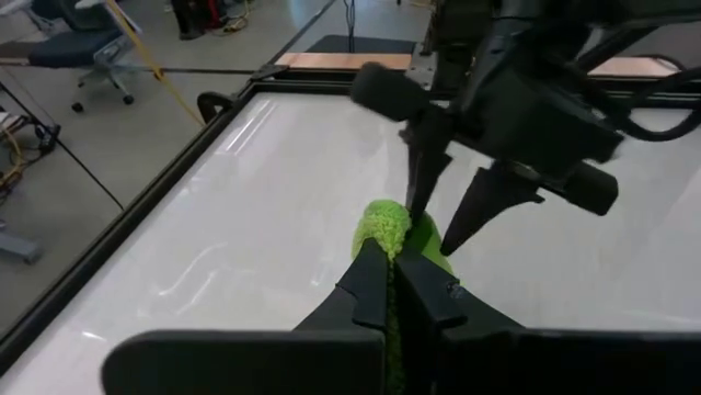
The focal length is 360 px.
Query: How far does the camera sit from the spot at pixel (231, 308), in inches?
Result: Around 14.1 inches.
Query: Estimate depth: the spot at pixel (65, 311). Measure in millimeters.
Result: Around 385 millimeters.
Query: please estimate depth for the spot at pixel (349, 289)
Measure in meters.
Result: Around 0.073 meters.
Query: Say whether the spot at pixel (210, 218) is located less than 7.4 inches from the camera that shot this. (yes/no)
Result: No.
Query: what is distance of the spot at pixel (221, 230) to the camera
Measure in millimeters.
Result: Around 437 millimeters.
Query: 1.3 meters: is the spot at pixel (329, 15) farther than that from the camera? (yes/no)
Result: Yes.
